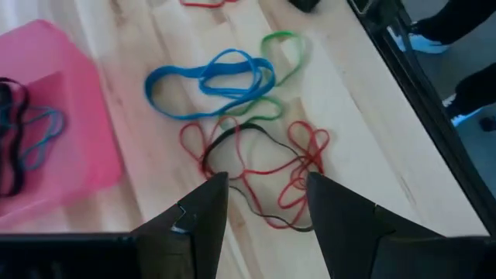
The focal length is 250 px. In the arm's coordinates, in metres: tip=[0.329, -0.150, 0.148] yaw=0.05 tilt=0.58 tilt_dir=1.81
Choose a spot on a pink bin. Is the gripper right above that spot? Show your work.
Pink bin: pixel (45, 63)
Where the gripper would land: (279, 192)
Error right in the picture ≈ -0.279 m
Error up in the picture ≈ 0.154 m
Picture right, in the arm's axes = (cos(yaw), sin(yaw)) = (cos(0.05), sin(0.05)) = (0.999, 0.050)
Picture up, in the arm's axes = (-sin(yaw), cos(yaw)) = (-0.050, 0.999)
Move = error right × picture right + error up × picture up = -0.279 × (0.999, 0.050) + 0.154 × (-0.050, 0.999) = (-0.286, 0.140) m
Goal = tip + move = (0.329, -0.150) + (-0.286, 0.140) = (0.043, -0.010) m
Distance to move = √((-0.286)² + 0.140²) = 0.318 m
Lined up (within 0.02 m)? 0.318 ≥ 0.02, so no
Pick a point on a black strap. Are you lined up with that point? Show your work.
Black strap: pixel (246, 126)
Where the gripper would land: (279, 192)
Error right in the picture ≈ -0.034 m
Error up in the picture ≈ 0.071 m
Picture right, in the arm's axes = (cos(yaw), sin(yaw)) = (cos(0.05), sin(0.05)) = (0.999, 0.050)
Picture up, in the arm's axes = (-sin(yaw), cos(yaw)) = (-0.050, 0.999)
Move = error right × picture right + error up × picture up = -0.034 × (0.999, 0.050) + 0.071 × (-0.050, 0.999) = (-0.038, 0.069) m
Goal = tip + move = (0.329, -0.150) + (-0.038, 0.069) = (0.291, -0.081) m
Distance to move = √((-0.038)² + 0.069²) = 0.079 m
Lined up (within 0.02 m)? 0.079 ≥ 0.02, so no
